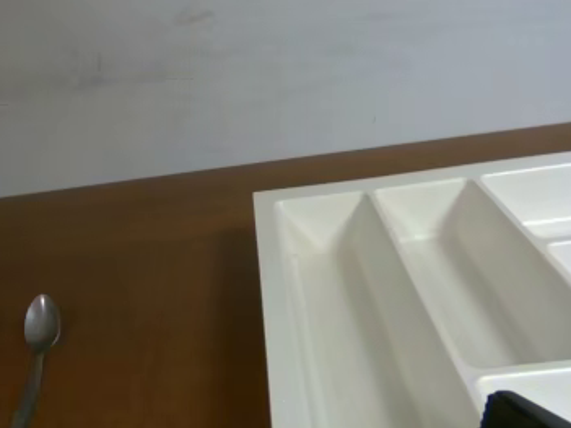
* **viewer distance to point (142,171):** 63 centimetres.
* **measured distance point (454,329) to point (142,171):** 41 centimetres.
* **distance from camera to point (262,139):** 62 centimetres.
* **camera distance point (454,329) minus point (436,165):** -22 centimetres.
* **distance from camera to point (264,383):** 33 centimetres.
